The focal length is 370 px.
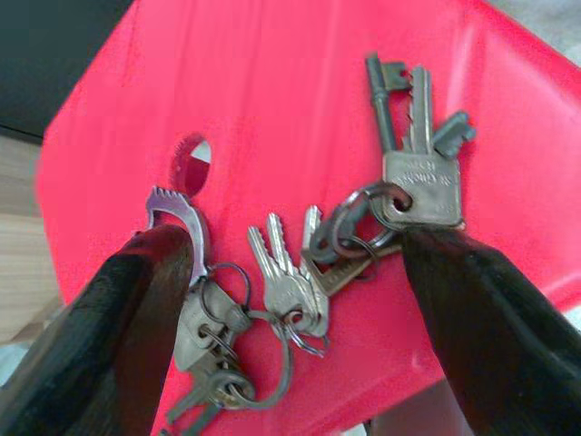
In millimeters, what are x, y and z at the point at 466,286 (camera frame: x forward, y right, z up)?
(70, 33, -14)

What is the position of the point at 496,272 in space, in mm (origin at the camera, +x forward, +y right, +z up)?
(67, 38, -11)

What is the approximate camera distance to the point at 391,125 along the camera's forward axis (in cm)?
11.2

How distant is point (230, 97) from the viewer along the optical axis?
0.163m

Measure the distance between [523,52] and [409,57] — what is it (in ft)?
0.100

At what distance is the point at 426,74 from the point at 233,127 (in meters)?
0.082

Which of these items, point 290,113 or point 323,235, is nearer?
point 323,235

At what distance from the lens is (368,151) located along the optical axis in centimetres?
11.8

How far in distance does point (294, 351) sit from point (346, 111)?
82 millimetres

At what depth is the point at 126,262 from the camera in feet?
0.230

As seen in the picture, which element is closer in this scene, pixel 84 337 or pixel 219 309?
pixel 84 337

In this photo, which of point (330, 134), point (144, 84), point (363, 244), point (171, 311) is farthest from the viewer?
point (144, 84)

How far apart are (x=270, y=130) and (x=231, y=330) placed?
7.7 cm

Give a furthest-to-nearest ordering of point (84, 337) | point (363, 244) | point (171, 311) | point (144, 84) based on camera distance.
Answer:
point (144, 84)
point (363, 244)
point (171, 311)
point (84, 337)

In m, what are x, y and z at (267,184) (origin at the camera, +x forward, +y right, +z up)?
(0.141, -0.009, 0.010)

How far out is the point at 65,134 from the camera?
0.807 feet

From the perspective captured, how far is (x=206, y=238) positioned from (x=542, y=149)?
0.117m

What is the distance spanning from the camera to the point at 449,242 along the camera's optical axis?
0.264 feet

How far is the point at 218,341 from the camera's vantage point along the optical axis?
0.128 m

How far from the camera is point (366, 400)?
0.348 feet

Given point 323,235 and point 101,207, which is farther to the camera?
point 101,207

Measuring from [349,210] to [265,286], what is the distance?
43 mm

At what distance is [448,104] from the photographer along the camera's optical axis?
0.353 ft
